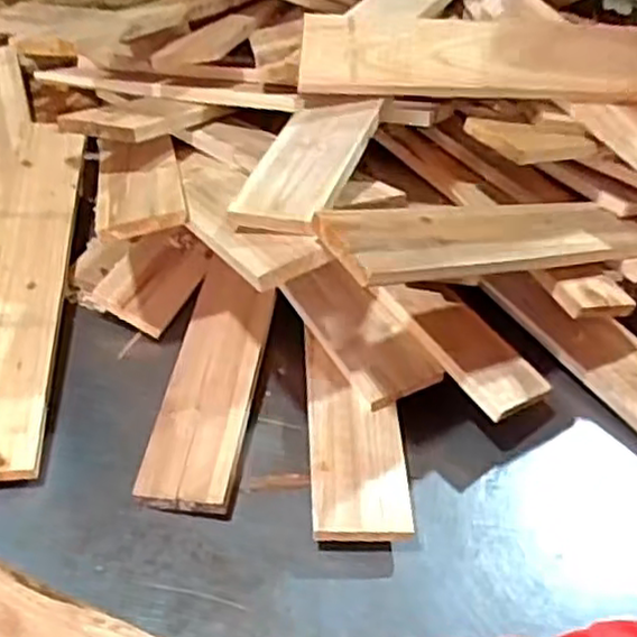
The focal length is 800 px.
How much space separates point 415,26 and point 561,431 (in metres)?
0.411

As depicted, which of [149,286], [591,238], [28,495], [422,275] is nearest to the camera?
[422,275]

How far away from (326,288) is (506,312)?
0.611 ft

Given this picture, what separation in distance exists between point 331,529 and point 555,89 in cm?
44.6

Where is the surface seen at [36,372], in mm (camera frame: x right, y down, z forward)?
(-255, 49, 729)

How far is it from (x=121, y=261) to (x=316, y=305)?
22.1 cm

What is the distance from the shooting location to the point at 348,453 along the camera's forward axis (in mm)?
676

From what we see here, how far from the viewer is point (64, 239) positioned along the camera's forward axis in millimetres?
878

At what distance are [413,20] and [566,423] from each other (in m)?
0.414

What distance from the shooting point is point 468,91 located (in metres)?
0.745

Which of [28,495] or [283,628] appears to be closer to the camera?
[283,628]

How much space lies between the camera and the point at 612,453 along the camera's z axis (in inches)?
28.98

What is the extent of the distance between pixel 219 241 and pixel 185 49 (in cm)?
32.4

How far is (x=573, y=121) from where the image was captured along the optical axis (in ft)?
2.476

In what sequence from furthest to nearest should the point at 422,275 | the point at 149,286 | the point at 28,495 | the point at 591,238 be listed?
the point at 149,286 → the point at 591,238 → the point at 28,495 → the point at 422,275

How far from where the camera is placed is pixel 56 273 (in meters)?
0.825

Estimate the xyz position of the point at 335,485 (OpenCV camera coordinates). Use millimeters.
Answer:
(14, 137, 658)

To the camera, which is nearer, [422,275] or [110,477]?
[422,275]

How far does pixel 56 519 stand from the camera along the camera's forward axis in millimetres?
651

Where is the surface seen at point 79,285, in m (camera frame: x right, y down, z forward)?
(-0.253, -0.035, 0.852)

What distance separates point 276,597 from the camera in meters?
0.618

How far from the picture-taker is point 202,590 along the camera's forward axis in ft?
2.028
